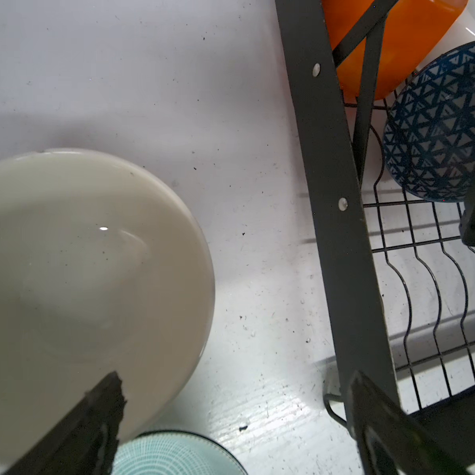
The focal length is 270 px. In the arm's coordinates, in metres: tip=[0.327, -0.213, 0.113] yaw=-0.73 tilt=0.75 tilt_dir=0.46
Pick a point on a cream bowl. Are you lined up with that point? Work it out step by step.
Cream bowl: at (49, 304)
Going straight down, the gripper lands at: (184, 341)
Error right in the picture ≈ -0.080 m
Error up in the picture ≈ 0.025 m
Picture right, in the arm's axes = (cos(yaw), sin(yaw)) = (cos(-0.73), sin(-0.73)) = (0.745, -0.667)
Picture up, in the arm's axes = (-sin(yaw), cos(yaw)) = (0.667, 0.745)
Move = error right × picture right + error up × picture up = -0.080 × (0.745, -0.667) + 0.025 × (0.667, 0.745) = (-0.043, 0.072) m
Goal = tip + move = (0.327, -0.213) + (-0.043, 0.072) = (0.284, -0.141) m
Distance to move = √((-0.043)² + 0.072²) = 0.084 m
Lined up (within 0.02 m)? 0.084 ≥ 0.02, so no
